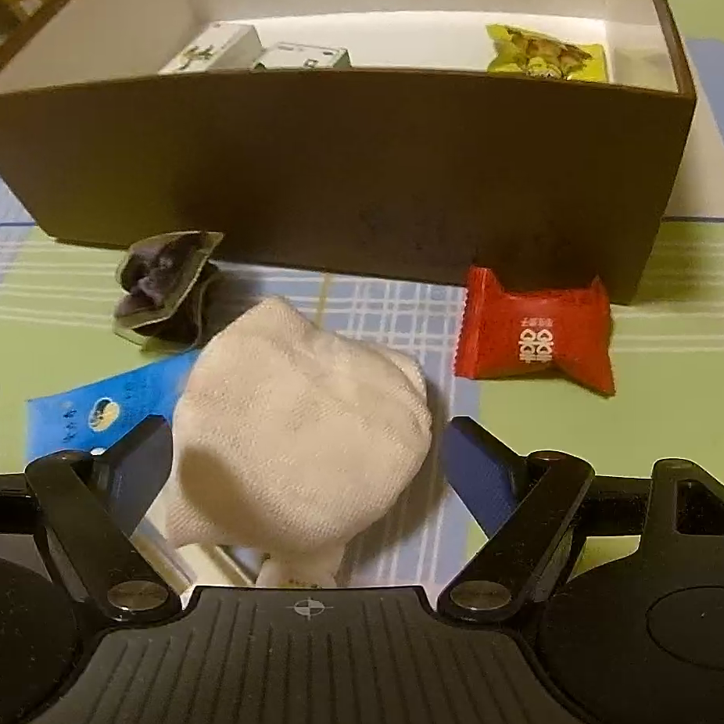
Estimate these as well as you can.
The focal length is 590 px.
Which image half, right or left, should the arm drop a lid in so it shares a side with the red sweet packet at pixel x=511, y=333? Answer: right
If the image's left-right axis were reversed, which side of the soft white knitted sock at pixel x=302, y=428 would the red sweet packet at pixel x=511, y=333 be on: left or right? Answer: left
